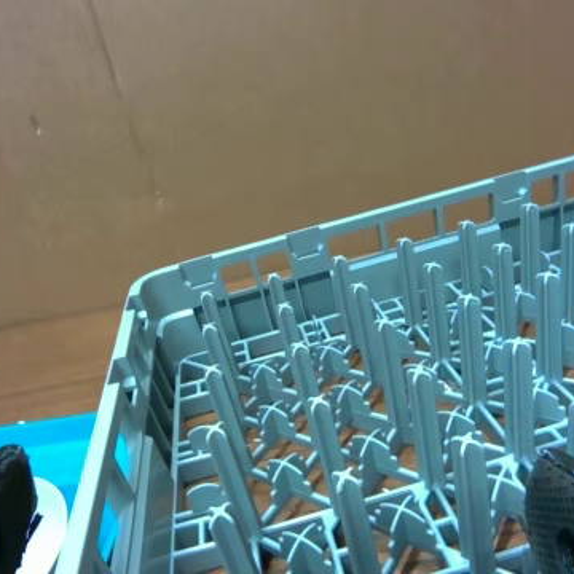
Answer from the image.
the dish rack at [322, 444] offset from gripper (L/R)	0.9 in to the right
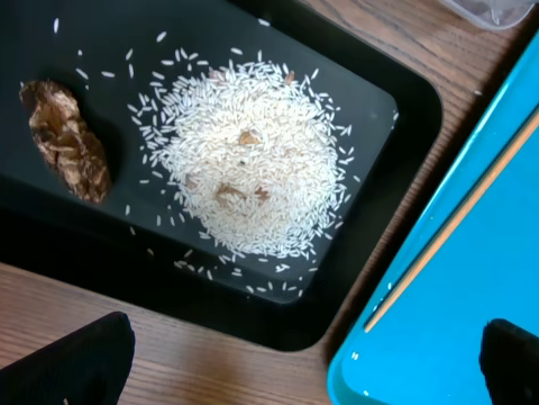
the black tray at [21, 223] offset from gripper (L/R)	6.8 in to the left
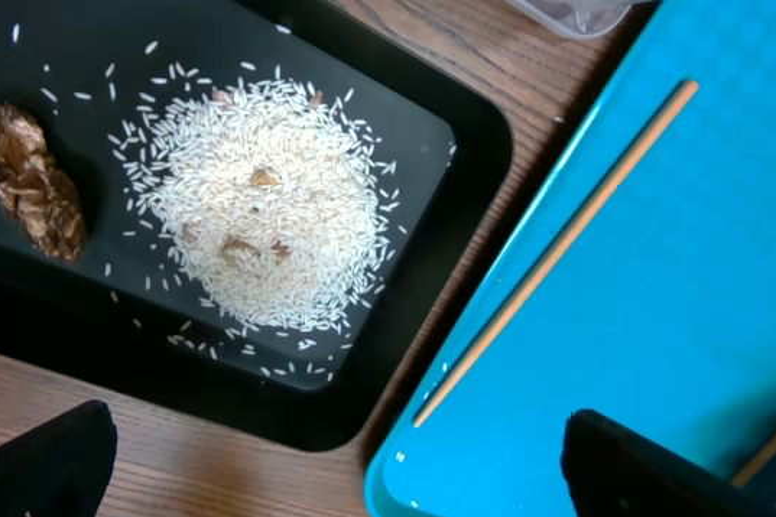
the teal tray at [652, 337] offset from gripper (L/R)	7.7 in to the right
